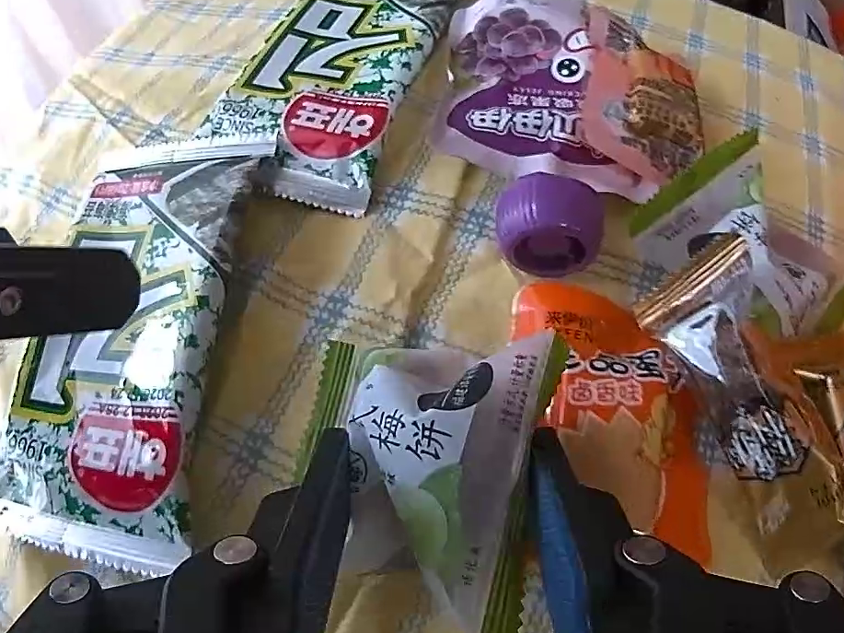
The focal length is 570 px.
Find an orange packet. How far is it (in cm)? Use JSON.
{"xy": [622, 411], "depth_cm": 13.5}
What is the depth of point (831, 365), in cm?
12.9
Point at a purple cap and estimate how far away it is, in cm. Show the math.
Position in the image: (550, 220)
Edges: (495, 225), (603, 225)
Size in the image = 603 − 495 = 108 px
Physical size ≈ 3.0 cm
Depth = focal length × physical size / size in the image = 570 × 3.0 / 108 = 15.8 cm
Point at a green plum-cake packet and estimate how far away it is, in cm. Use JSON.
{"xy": [438, 424], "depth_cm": 11.1}
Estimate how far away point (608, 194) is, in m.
0.18
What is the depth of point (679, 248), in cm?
15.1
